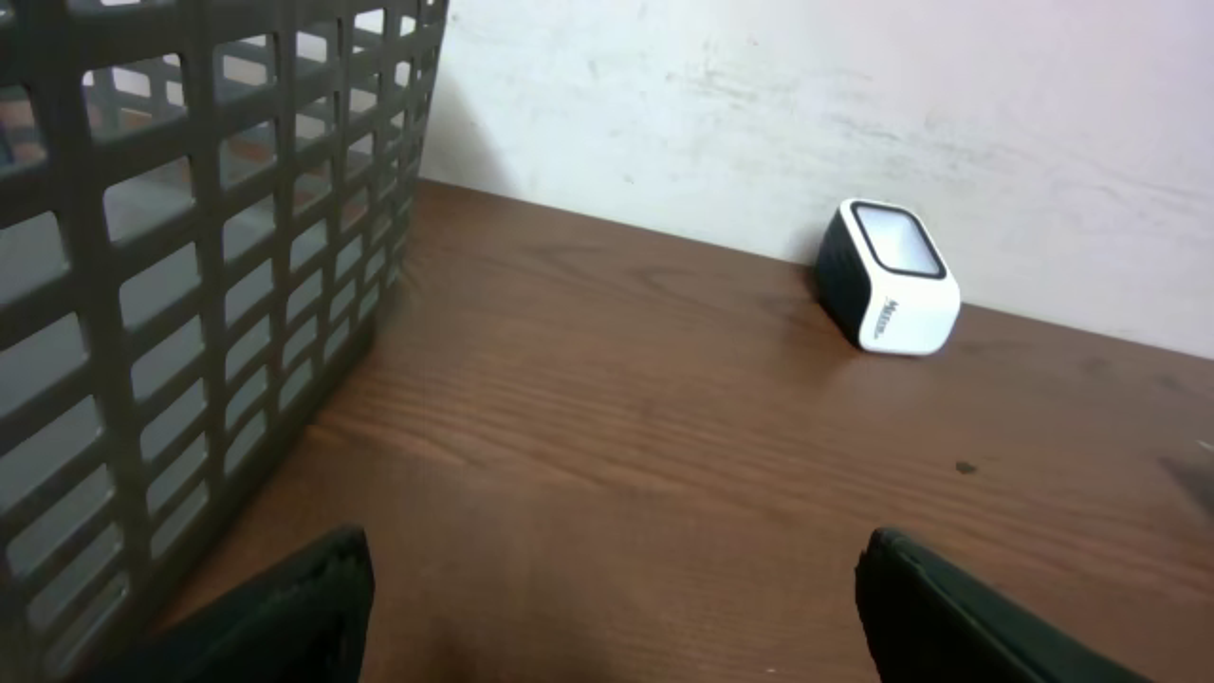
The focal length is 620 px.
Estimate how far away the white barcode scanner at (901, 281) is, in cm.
51.0
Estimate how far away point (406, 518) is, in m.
0.28
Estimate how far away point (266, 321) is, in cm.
22.1
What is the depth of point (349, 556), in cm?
9.1
